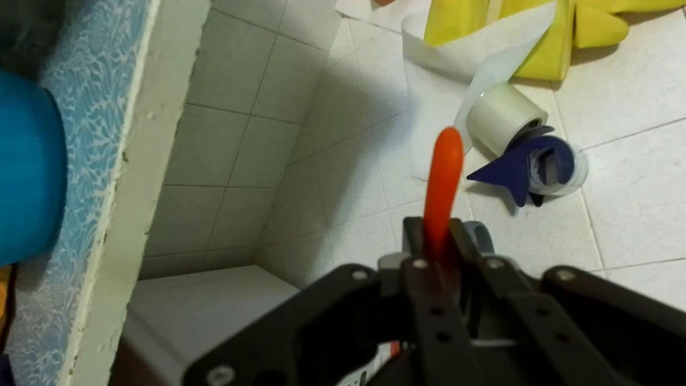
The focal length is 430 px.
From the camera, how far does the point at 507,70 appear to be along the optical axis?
1.275ft

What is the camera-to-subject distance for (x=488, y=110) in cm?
39.5

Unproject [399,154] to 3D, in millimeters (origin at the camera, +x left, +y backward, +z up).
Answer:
(-70, -523, 47)

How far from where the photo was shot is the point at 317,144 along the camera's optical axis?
620 mm

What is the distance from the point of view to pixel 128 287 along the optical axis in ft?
0.701

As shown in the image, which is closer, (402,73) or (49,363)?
(49,363)

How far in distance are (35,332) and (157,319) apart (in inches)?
8.18

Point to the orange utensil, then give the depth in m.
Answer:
(445, 165), 0.133 m

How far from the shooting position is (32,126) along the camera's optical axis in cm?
21.1

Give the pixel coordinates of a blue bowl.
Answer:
[18, 165]

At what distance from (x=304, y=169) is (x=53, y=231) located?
42.5cm

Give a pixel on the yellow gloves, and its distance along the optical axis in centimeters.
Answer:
(547, 54), 38.1 centimeters

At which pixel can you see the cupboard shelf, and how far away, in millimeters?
(128, 182), 187 millimeters

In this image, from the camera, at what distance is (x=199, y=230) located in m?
0.612

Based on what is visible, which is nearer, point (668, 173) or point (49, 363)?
point (49, 363)

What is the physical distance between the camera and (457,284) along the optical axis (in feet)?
0.462

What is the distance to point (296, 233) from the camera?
2.121 feet

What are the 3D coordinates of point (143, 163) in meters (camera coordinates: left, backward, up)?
(0.086, -0.187, 0.013)

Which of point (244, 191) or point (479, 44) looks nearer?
point (479, 44)

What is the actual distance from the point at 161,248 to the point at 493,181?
0.440m

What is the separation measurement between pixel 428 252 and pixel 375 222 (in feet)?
1.325
